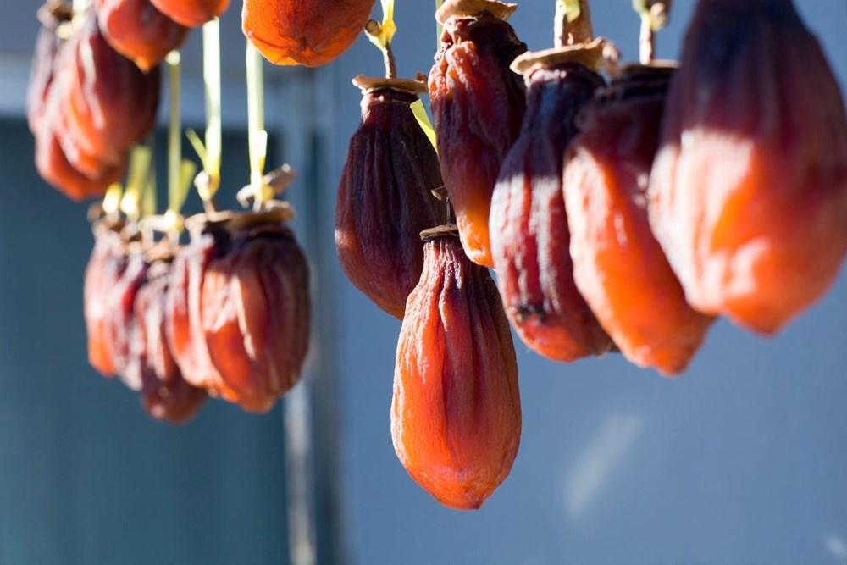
- How much distance separates the camera from pixel 501,355?
- Around 0.449 metres
- Find the distance between the hanging string at pixel 213,118 and the camera.
- Around 0.629 metres
- How far does the camera sit from the hanging dried persimmon at pixel 544,212?
- Around 0.378 metres
- How far away from the viewer does the persimmon stem at pixel 383,47 sit?
- Around 0.476 metres
- Of pixel 235,340 and pixel 530,329, which lies nearer to the camera?
- Pixel 530,329
- The cluster of dried fruit at pixel 200,312 — depth?
- Around 0.570 metres
